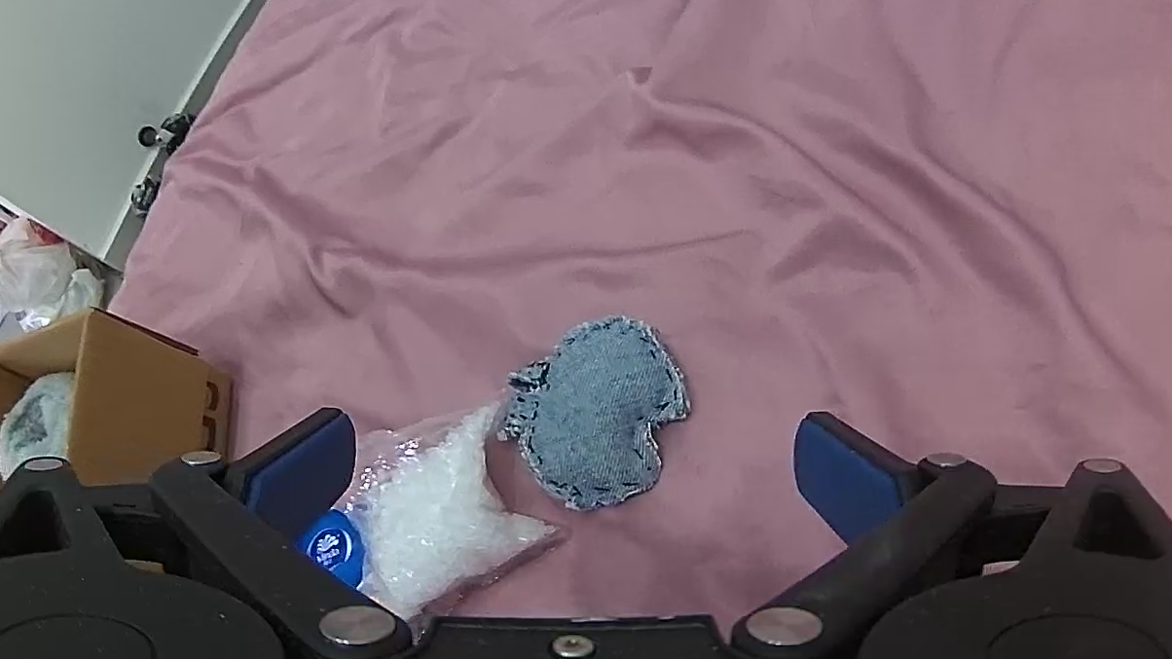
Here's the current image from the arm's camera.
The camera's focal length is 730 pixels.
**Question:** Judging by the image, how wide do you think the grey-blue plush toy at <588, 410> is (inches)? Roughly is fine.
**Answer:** ~2 inches

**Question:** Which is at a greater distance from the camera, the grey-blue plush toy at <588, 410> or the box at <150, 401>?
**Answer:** the box

